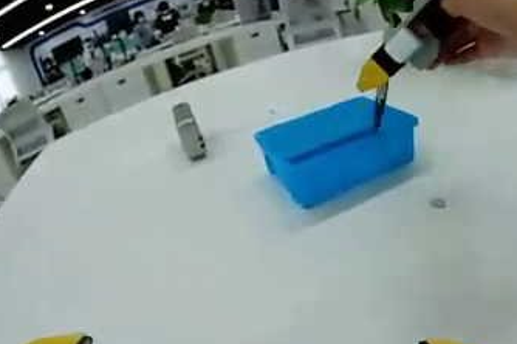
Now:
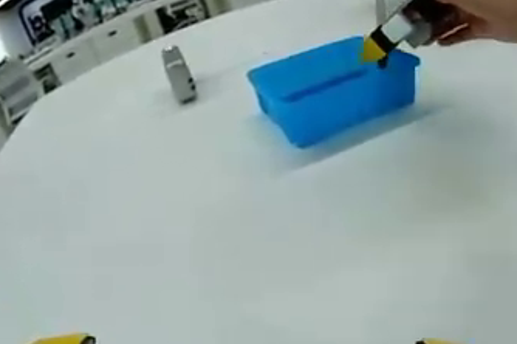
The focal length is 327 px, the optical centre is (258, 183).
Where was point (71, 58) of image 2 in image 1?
[81, 103]
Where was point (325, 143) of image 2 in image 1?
[330, 203]
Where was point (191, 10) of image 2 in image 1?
[198, 60]
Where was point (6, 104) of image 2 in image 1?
[16, 144]
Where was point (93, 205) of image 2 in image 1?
[105, 256]
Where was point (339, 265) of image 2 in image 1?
[341, 320]
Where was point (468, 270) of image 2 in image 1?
[463, 320]
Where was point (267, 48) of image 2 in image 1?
[273, 106]
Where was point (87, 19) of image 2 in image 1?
[97, 65]
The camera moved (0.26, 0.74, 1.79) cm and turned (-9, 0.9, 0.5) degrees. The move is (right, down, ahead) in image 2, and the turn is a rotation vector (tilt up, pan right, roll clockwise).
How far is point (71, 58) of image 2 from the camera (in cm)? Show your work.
In image 1: (81, 103)
Lens distortion: too large to triangulate
Depth ≈ 222.9 cm
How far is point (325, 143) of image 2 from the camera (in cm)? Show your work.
In image 1: (330, 203)
Lens distortion: small
Corrected for the turn = (330, 203) rotated by (9, -0.9, -0.5) degrees = (325, 151)
Disparity in y = 151 - 143 = 8 px, too small to triangulate
Depth ≈ 31.7 cm
